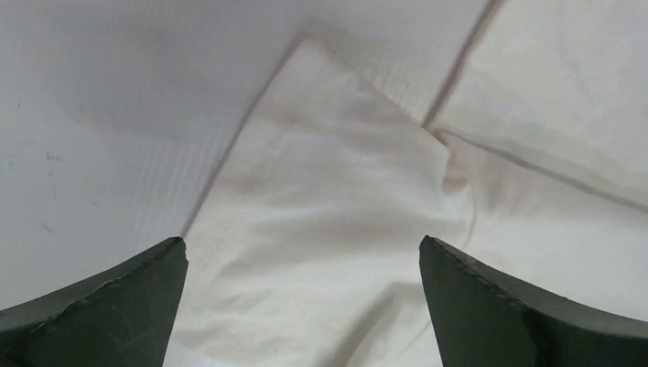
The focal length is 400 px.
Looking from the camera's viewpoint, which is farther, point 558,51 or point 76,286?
point 558,51

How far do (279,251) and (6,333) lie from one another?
0.525ft

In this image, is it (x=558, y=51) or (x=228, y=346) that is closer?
(x=558, y=51)

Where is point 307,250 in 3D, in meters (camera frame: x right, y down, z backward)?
(-0.009, 0.037, -0.218)

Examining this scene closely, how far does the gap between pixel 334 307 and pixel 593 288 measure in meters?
0.166

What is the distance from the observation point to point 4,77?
0.167 m

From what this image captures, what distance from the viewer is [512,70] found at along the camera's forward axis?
193mm

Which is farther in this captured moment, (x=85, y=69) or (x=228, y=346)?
(x=228, y=346)

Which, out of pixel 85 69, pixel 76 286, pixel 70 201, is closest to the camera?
pixel 76 286

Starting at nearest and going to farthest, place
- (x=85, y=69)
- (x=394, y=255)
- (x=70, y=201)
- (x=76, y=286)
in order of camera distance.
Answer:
1. (x=76, y=286)
2. (x=85, y=69)
3. (x=70, y=201)
4. (x=394, y=255)

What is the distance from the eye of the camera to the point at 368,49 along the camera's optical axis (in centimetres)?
18.2

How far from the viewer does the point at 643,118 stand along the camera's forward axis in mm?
212

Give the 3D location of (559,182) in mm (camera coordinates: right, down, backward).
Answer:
(128, 0, -220)

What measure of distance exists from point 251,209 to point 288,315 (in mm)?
73

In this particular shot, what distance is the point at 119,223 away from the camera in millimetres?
198

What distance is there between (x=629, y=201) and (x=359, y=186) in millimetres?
158

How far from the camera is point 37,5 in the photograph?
0.521 ft

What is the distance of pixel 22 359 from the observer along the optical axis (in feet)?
0.195

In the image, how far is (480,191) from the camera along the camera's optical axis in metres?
0.216

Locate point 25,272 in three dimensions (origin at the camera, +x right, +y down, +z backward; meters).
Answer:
(-0.159, 0.047, -0.202)

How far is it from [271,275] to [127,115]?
0.363 feet

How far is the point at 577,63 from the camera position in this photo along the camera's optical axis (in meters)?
0.196
